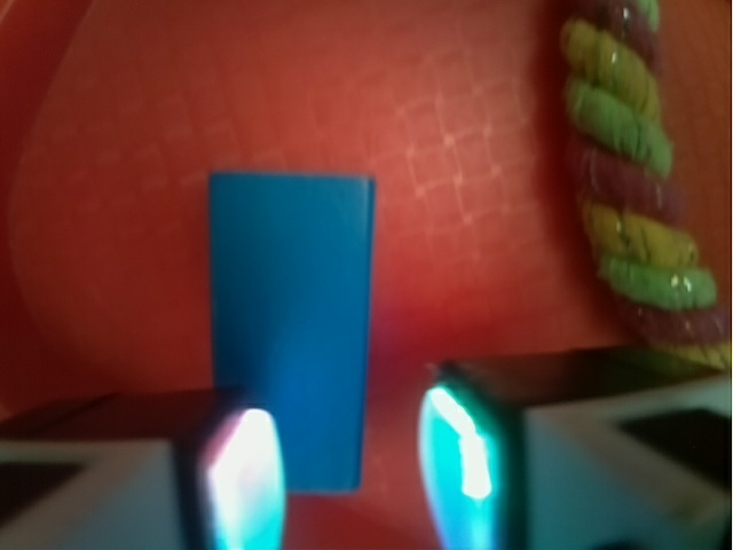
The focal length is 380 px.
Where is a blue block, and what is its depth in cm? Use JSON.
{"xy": [291, 235], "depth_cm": 6.9}
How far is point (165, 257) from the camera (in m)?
0.081
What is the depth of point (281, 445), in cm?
7.6
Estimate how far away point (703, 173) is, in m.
0.079
